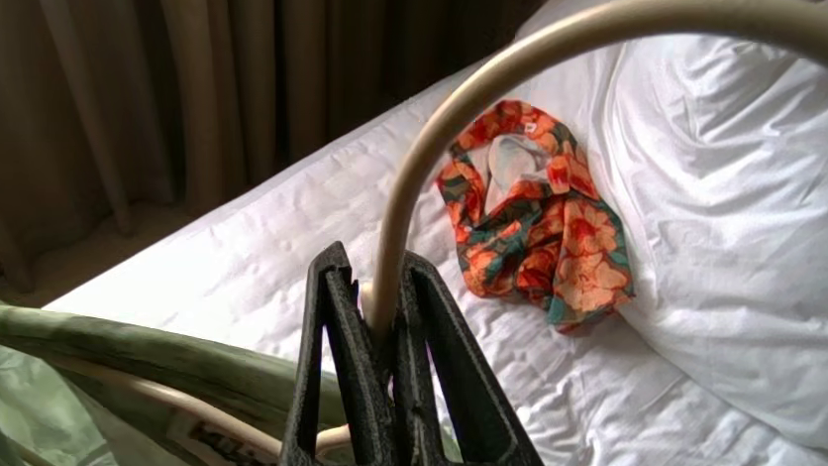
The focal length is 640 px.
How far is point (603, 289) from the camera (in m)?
0.883
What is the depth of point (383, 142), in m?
1.180
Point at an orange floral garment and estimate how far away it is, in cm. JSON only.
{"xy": [543, 252], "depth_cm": 92.0}
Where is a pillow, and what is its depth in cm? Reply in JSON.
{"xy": [788, 212], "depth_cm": 76.4}
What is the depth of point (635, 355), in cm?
91.9
